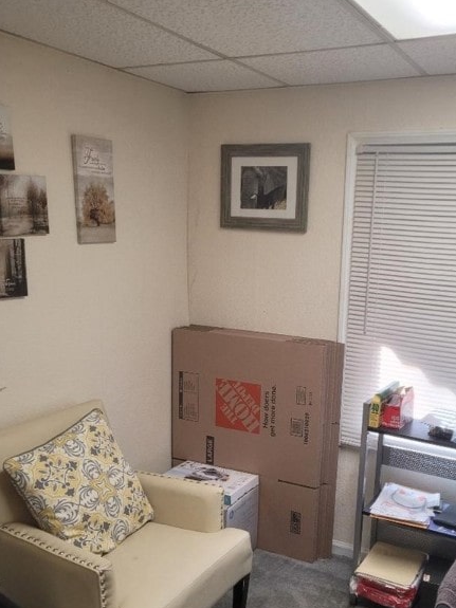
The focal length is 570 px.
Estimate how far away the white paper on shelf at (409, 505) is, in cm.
254.3
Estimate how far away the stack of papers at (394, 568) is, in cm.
256.1
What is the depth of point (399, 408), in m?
2.471
